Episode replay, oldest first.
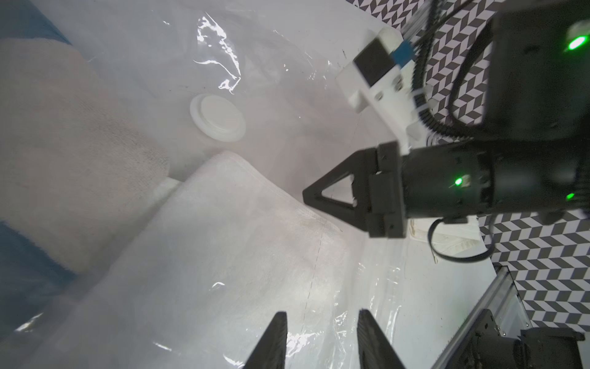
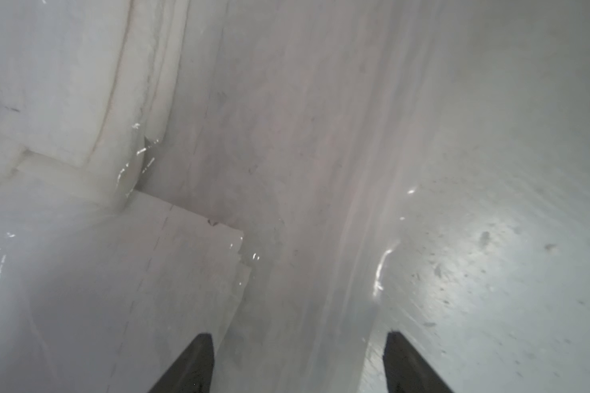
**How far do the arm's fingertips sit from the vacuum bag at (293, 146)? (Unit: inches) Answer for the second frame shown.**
2.8 inches.

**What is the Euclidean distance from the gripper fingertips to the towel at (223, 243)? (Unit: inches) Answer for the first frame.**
4.6 inches.

